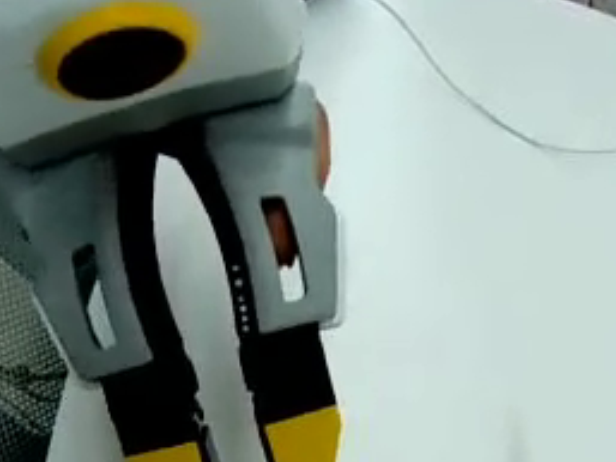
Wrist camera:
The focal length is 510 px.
**Question:** Ranking point column 540, row 94 and point column 363, row 329 by distance from the camera, which comes out farther? Tell me briefly.
**Answer:** Point column 540, row 94 is further.

**Question:** Is point column 228, row 120 nearer the camera than point column 358, row 269, or is it the reverse? Tell me briefly.
**Answer:** Point column 228, row 120 is closest.

**Question:** How far is point column 530, row 228 from where the picture was taken? Tell me briefly.
**Answer:** Its depth is about 30.7 centimetres.

